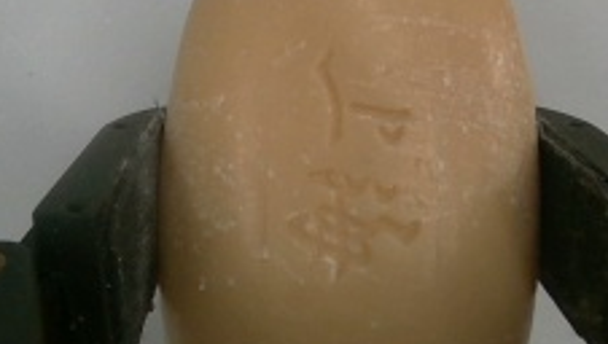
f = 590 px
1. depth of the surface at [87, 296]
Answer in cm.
Approx. 6.9 cm.
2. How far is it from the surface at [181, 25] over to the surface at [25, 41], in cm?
Approx. 3.8 cm.
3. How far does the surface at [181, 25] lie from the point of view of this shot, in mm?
Approx. 148 mm.
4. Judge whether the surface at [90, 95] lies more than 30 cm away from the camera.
No.
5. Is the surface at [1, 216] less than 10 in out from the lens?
Yes.
